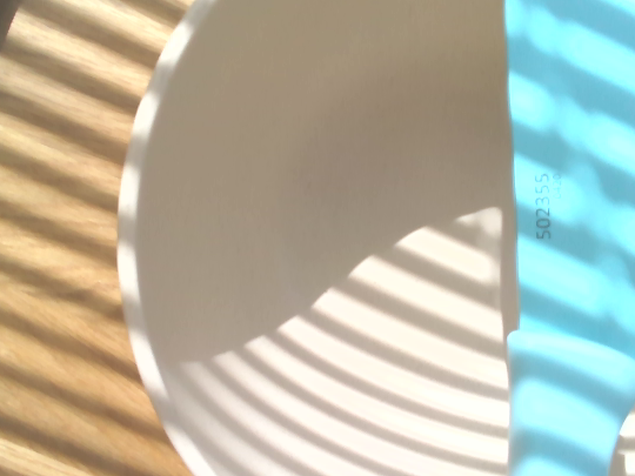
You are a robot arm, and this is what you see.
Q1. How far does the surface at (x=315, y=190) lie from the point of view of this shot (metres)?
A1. It's roughly 0.271 m from the lens.

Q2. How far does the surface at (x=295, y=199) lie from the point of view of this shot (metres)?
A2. It's roughly 0.266 m from the lens.

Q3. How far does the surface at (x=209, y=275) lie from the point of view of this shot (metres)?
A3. It's roughly 0.228 m from the lens.

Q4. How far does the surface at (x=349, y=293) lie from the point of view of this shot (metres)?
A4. It's roughly 0.279 m from the lens.

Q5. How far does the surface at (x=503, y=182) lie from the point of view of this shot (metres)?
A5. It's roughly 0.286 m from the lens.

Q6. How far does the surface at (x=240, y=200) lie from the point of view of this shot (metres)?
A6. It's roughly 0.243 m from the lens.

